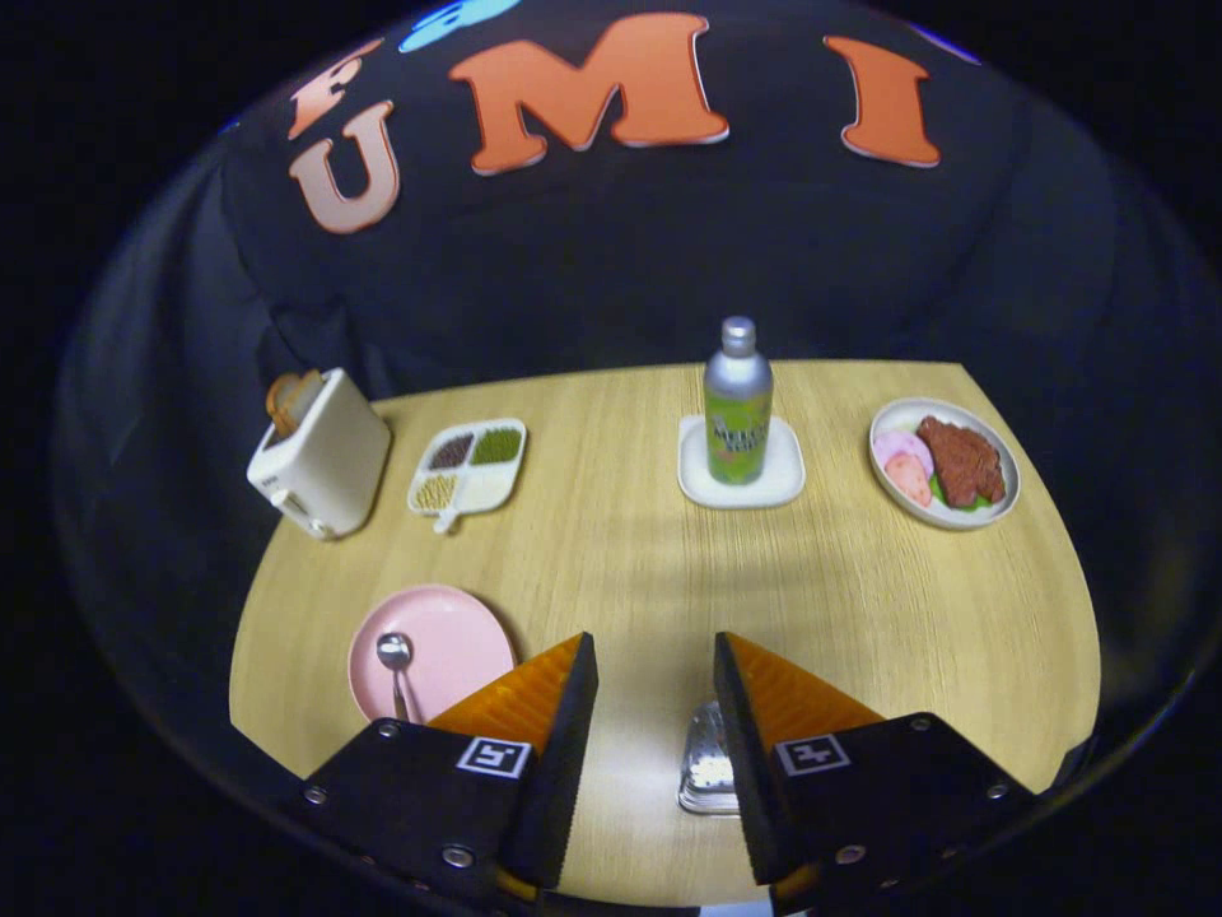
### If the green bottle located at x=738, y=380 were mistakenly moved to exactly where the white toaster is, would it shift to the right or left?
Left

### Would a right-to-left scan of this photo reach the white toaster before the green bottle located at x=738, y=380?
No

